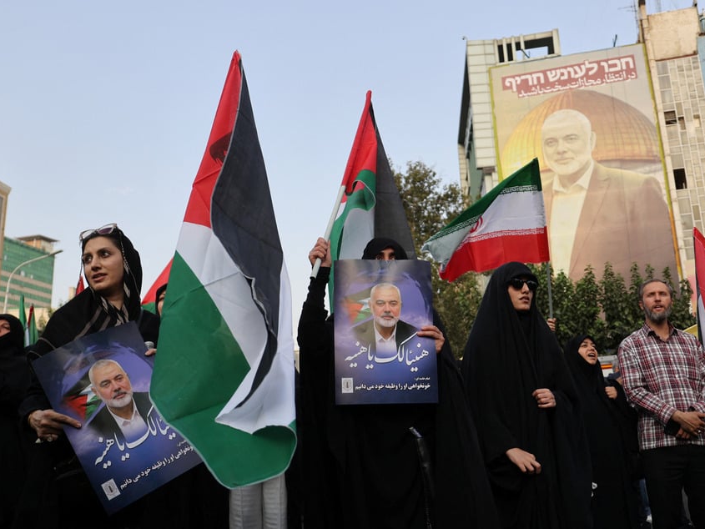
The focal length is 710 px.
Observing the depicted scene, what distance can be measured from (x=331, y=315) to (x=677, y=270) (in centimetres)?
3271

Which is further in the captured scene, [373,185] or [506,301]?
[373,185]

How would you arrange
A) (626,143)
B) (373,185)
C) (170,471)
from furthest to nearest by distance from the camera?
(626,143), (373,185), (170,471)

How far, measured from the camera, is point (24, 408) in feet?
9.96

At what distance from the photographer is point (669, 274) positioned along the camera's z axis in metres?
30.4

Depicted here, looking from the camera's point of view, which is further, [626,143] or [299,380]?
[626,143]

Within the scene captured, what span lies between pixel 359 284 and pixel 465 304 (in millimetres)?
19342

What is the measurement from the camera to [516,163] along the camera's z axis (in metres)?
35.9

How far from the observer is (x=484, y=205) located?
6.52 m

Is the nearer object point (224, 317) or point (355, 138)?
point (224, 317)

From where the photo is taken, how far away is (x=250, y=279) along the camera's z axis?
120 inches

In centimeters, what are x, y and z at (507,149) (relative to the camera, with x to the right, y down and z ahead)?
(795, -587, 3616)

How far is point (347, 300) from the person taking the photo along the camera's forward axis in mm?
3263

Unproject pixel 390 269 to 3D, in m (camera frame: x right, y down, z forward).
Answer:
(0.18, 0.03, 3.33)

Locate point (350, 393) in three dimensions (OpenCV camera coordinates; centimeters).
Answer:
(-1, 57, 314)

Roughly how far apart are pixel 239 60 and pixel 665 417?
344cm

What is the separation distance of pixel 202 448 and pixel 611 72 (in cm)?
3701

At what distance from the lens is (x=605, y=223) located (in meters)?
34.1

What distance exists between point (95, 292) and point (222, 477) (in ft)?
3.87

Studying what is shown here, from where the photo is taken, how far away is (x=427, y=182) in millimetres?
20710

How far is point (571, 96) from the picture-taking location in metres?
35.4

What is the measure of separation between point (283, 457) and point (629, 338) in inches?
127

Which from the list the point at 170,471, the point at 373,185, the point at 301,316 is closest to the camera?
the point at 170,471
